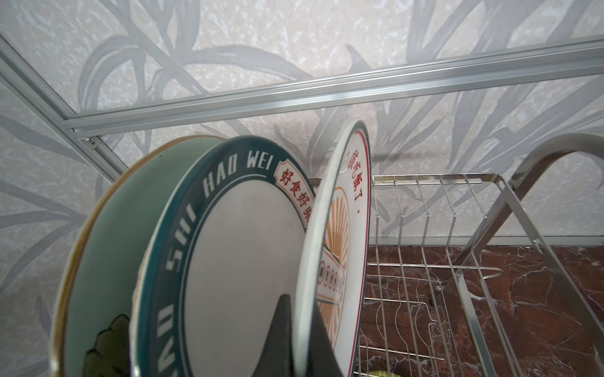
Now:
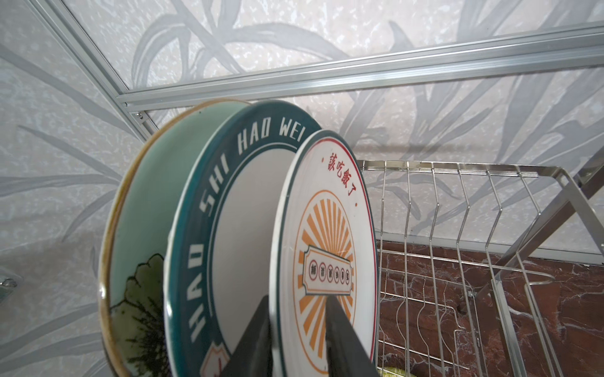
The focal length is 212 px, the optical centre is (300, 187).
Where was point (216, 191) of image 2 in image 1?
[183, 243]
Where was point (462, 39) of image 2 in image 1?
[410, 61]
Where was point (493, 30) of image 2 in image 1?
[435, 53]
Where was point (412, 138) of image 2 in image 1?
[375, 148]
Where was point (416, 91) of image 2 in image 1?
[376, 106]
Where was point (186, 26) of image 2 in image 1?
[140, 48]
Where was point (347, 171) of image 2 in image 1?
moved
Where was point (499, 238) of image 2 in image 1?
[458, 231]
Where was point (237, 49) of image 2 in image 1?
[198, 70]
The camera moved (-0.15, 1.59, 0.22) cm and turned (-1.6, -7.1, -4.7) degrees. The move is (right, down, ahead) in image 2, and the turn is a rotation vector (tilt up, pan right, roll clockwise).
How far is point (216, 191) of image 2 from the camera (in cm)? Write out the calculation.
Match in image 1: (183, 243)
Lens distortion: small
With the camera's turn undone = (183, 243) rotated by (1.6, 7.1, 4.7) degrees = (212, 226)
Shift in y = 226 - 191 = 35 px
Pixels from centre = 226 - 187 = 39 px
Depth = (focal length · move down - pixels from centre · move ahead) / shift = (212 · 1.59 - 39 · 0.22) / 35 = (337.08 - 8.58) / 35 = 328.5 / 35 = 9.4 cm
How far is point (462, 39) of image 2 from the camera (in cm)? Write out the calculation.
Match in image 1: (410, 61)
Lens distortion: small, but non-square pixels can throw off triangulation
Estimated depth ≈ 25.9 cm
